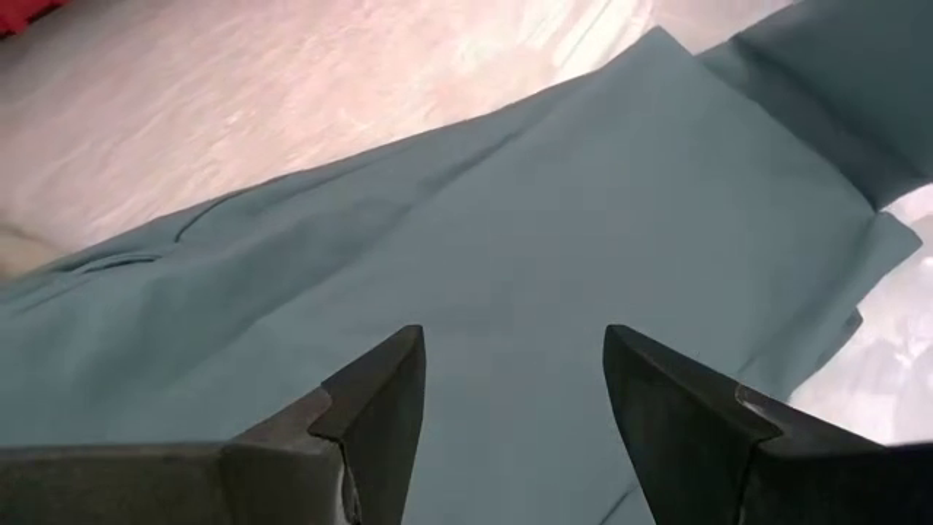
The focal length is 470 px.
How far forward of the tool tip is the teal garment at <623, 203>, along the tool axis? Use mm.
180 mm
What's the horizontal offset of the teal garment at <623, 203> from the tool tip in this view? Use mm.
Right: 80 mm
